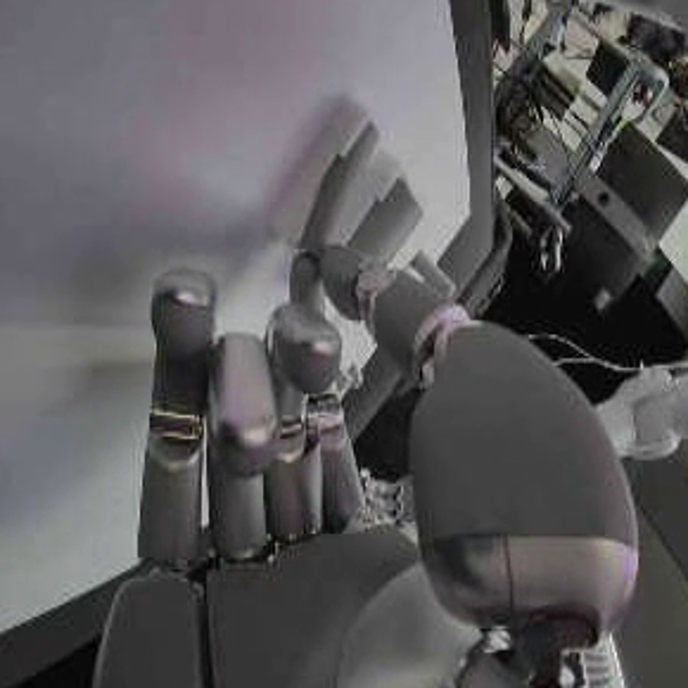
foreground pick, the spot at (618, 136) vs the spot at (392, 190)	the spot at (392, 190)
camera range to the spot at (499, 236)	945 millimetres
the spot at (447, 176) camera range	232 millimetres
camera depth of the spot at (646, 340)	1996 millimetres
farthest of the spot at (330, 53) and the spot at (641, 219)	the spot at (641, 219)
